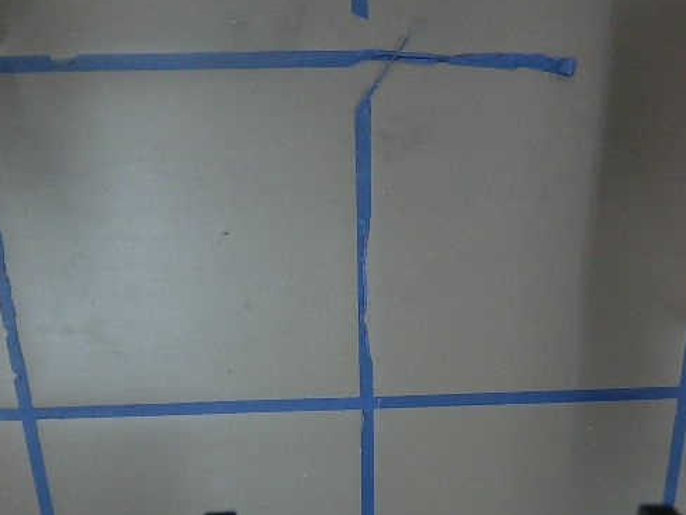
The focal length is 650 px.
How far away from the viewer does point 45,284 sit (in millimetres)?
459

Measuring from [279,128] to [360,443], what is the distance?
0.238 metres

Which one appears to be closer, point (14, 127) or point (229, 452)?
point (14, 127)

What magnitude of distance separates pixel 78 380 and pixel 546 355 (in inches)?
13.34

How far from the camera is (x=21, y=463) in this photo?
1.628 feet

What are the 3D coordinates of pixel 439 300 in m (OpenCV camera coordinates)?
(0.068, 0.030, 0.457)

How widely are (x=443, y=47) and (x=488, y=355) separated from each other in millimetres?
214

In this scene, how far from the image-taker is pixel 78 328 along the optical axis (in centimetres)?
46.7

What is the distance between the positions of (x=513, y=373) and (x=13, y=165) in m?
0.369

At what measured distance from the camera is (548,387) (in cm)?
47.4

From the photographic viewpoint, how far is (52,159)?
436mm

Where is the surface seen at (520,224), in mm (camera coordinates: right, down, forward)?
(122, -23, 442)

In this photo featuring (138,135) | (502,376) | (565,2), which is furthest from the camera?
(502,376)

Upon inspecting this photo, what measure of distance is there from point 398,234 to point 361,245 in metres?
0.026

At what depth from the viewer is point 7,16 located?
41.4 cm

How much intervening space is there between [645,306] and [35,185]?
1.396ft

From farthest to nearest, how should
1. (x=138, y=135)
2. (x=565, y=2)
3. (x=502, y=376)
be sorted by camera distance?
(x=502, y=376)
(x=138, y=135)
(x=565, y=2)

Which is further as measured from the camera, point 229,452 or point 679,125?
point 229,452

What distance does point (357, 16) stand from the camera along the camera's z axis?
0.409 metres

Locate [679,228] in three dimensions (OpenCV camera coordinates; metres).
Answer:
(0.233, -0.020, 0.441)

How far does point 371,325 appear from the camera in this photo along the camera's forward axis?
1.519 feet

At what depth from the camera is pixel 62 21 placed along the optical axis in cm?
41.4

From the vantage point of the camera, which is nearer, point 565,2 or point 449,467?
point 565,2
